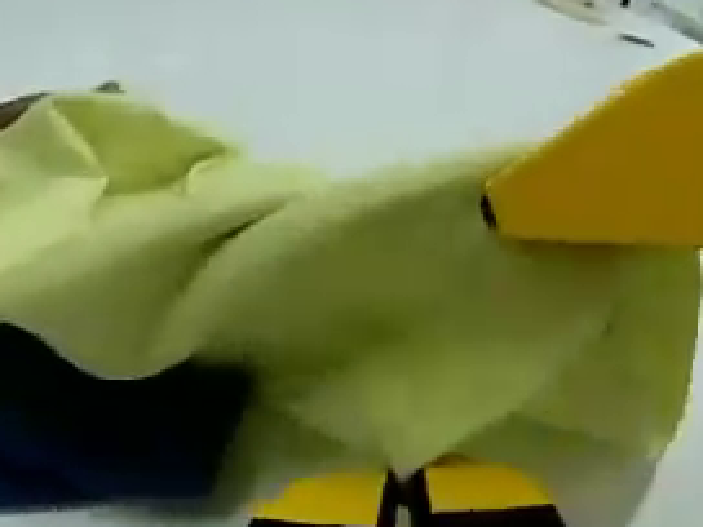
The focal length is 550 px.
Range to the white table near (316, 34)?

22.5 in

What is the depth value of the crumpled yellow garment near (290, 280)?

4.6 in

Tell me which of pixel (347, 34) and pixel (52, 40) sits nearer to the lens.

pixel (52, 40)

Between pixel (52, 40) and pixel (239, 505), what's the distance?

19.0 in

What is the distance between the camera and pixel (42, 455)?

6.2 in

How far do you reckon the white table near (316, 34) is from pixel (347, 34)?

1.7 in

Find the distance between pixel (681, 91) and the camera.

2.3 in

